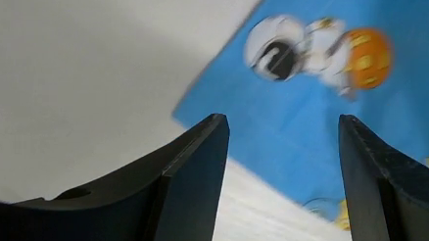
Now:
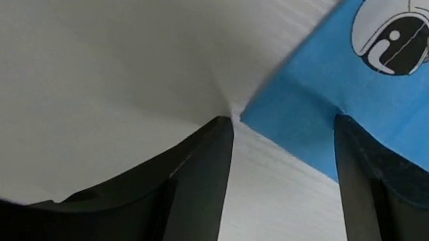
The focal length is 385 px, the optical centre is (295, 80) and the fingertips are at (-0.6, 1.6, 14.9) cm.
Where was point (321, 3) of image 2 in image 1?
[225, 33]
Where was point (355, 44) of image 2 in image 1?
[246, 59]
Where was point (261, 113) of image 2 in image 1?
[188, 108]
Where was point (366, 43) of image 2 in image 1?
[254, 58]
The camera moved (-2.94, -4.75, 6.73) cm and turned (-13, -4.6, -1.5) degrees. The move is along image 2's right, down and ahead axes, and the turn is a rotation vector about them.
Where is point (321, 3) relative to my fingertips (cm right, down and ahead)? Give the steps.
Match in image 1: (225, 33)
Lens distortion: small
With the camera's turn undone = (225, 33) rotated by (13, 4.6, 1.5) degrees = (256, -60)
Disparity in x = 256 - 321 = -65 px
Pixels from centre = 256 - 295 = -39 px
Depth = (focal length * move right - pixels from centre * move ahead) / disparity = (385 * (-2.94) - (-39) * 6.73) / (-65) = (-1131.9 - (-262.47)) / (-65) = -869.43 / (-65) = 13.4 cm
Right of the camera = (x - centre x) * depth / focal length = (321 - 295) * 13.4 / 385 = 0.9 cm
Down from the camera = (y - centre y) * depth / focal length = (3 - 80) * 13.4 / 385 = -2.7 cm
Offset = (right, down, depth) - fingertips = (0.9, -2.7, 13.4) - (-0.6, 1.6, 14.9) = (1.5, -4.3, -1.5) cm
If I closed now, would that point be between the fingertips? no
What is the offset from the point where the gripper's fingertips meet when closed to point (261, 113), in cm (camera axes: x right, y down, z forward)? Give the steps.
Match in image 1: (188, 108)
Lens distortion: small
With the camera's turn undone = (188, 108) rotated by (13, 4.6, 1.5) degrees = (220, 18)
Disparity in y = 18 - 113 = -95 px
Pixels from centre = 18 - 80 = -62 px
Depth = (focal length * move down - pixels from centre * move ahead) / disparity = (385 * (-4.75) - (-62) * 6.73) / (-95) = (-1828.75 - (-417.26)) / (-95) = -1411.49 / (-95) = 14.9 cm
Right of the camera = (x - centre x) * depth / focal length = (261 - 295) * 14.9 / 385 = -1.3 cm
Down from the camera = (y - centre y) * depth / focal length = (113 - 80) * 14.9 / 385 = 1.3 cm
Offset = (right, down, depth) - fingertips = (-1.3, 1.3, 14.9) - (-0.6, 1.6, 14.9) = (-0.7, -0.3, 0.0) cm
If I closed now, would that point be between the fingertips? yes
